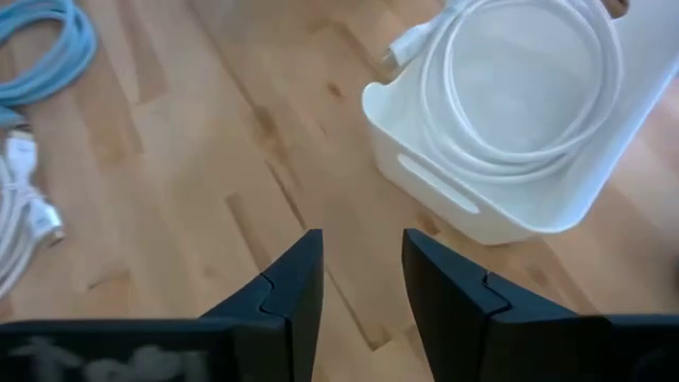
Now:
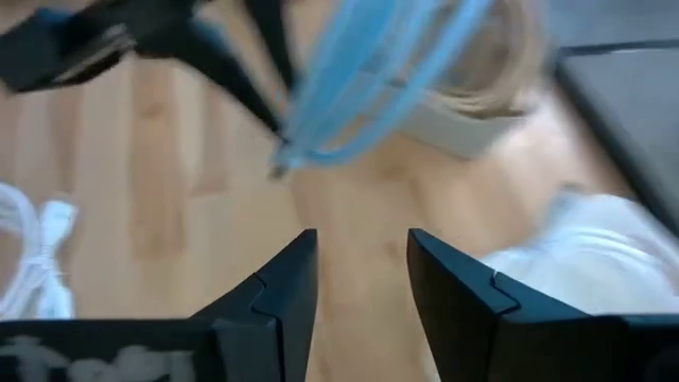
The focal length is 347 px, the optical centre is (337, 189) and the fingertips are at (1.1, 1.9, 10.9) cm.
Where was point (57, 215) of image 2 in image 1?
[21, 149]
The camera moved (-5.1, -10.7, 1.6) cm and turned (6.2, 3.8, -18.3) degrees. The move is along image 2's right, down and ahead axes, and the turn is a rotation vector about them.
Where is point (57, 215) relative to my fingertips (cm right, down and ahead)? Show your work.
In image 1: (21, 149)
Lens distortion: small
Corrected for the turn = (21, 149) rotated by (-6.2, -3.8, 18.3) degrees = (9, 80)
Disparity in y = 80 - 215 = -135 px
Pixels from centre = 80 - 189 = -109 px
Depth = (focal length * move down - pixels from centre * move ahead) / disparity = (347 * (-10.7) - (-109) * 1.6) / (-135) = (-3712.9 - (-174.4)) / (-135) = -3538.5 / (-135) = 26.2 cm
Right of the camera: about -21.5 cm
Down from the camera: about 2.0 cm
From the fingertips = (right, down, depth) - fingertips = (-21.5, 2.0, 26.2) - (1.1, 1.9, 10.9) = (-22.6, 0.1, 15.3) cm
Would closing now pinch that exact spot? no
